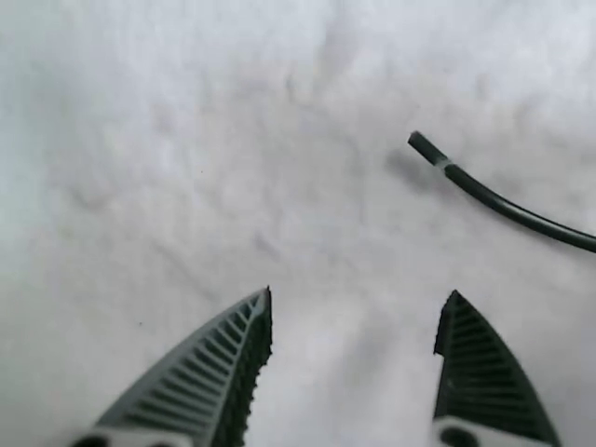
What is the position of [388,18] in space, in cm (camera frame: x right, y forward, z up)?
(3.0, 13.0, 6.1)

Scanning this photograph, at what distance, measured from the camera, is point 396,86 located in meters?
0.131

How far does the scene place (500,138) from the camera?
0.129 meters

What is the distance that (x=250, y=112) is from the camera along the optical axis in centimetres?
13.7

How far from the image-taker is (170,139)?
0.461ft

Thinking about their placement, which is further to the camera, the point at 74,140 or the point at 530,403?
the point at 74,140

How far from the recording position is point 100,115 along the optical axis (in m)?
0.143

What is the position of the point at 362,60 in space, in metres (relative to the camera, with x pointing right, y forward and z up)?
(0.023, 0.132, 0.049)

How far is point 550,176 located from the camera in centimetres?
12.9

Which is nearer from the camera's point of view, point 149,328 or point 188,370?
point 188,370

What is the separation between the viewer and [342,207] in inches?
5.36

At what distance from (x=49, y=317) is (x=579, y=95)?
18.6cm

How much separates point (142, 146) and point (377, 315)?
0.313ft

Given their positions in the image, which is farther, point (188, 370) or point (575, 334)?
point (575, 334)

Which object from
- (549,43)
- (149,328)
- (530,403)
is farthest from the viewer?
(149,328)

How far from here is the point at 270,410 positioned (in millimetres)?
144

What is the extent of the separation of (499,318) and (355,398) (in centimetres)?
5.3

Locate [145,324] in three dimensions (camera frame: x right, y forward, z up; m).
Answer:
(-0.049, 0.146, -0.037)

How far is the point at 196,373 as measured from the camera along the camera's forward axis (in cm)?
9.3

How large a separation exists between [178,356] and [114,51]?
10.2cm

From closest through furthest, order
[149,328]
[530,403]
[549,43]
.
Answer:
1. [530,403]
2. [549,43]
3. [149,328]

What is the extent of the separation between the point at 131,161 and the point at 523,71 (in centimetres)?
12.6

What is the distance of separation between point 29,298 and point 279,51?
0.121m
